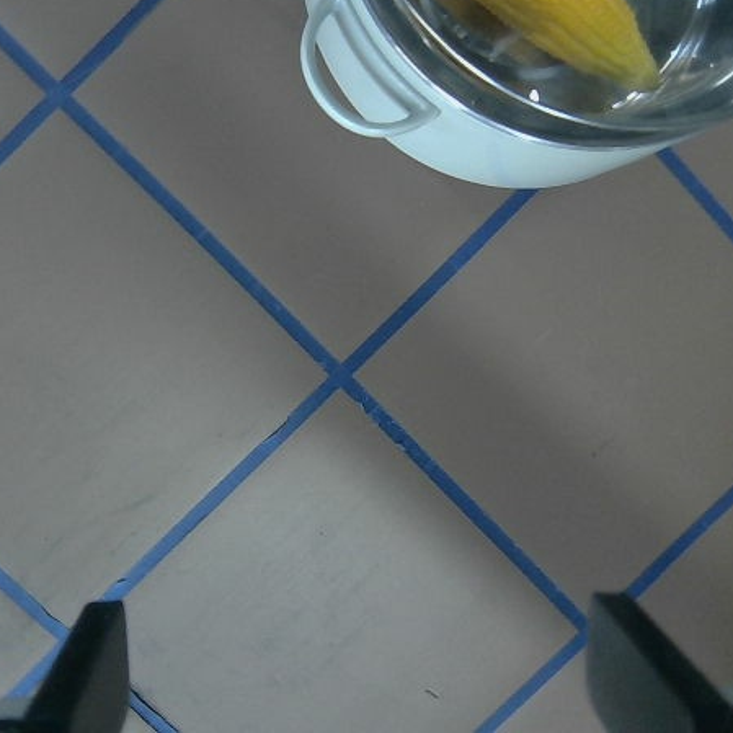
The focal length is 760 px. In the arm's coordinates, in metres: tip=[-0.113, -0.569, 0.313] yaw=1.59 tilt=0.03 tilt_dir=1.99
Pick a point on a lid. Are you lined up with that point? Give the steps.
Lid: at (720, 13)
Spot straight below the gripper: (297, 389)
Error right in the image ≈ 0.217 m
Error up in the image ≈ 0.204 m
Image right, in the arm's axes = (cos(yaw), sin(yaw)) = (cos(1.59), sin(1.59)) = (-0.019, 1.000)
Image up, in the arm's axes = (-sin(yaw), cos(yaw)) = (-1.000, -0.019)
Move = error right × image right + error up × image up = 0.217 × (-0.019, 1.000) + 0.204 × (-1.000, -0.019) = (-0.208, 0.213) m
Goal = tip + move = (-0.113, -0.569) + (-0.208, 0.213) = (-0.321, -0.356) m
Distance to move = √((-0.208)² + 0.213²) = 0.298 m
Lined up (within 0.02 m)? 0.298 ≥ 0.02, so no
